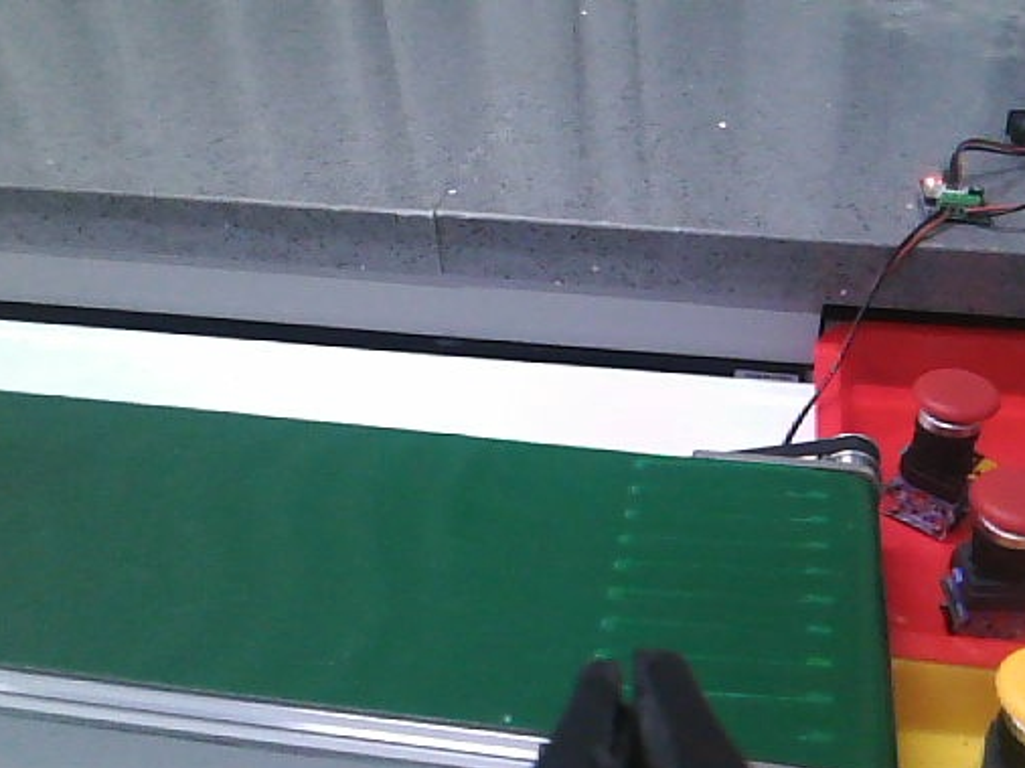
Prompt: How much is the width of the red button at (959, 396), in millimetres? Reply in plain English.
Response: Approximately 36 mm.

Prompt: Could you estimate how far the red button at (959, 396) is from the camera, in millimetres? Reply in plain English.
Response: Its depth is about 443 mm.

